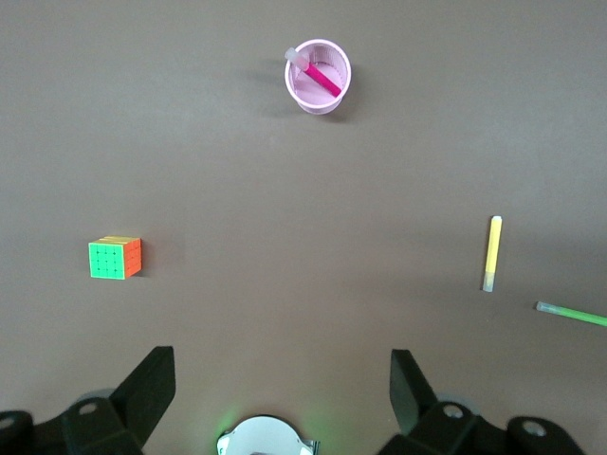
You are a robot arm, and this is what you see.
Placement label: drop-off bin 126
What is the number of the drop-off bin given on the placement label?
The drop-off bin number is 126.

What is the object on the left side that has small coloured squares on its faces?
A puzzle cube.

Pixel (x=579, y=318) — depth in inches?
approx. 25.2 in

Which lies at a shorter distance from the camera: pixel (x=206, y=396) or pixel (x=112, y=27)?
pixel (x=112, y=27)

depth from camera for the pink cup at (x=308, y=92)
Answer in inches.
approx. 23.3 in

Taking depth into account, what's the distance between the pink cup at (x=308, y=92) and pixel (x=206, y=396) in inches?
approx. 23.4 in

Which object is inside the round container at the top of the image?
A pink marker is inside the container.

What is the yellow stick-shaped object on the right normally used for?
It is normally used for drawing or colouring.

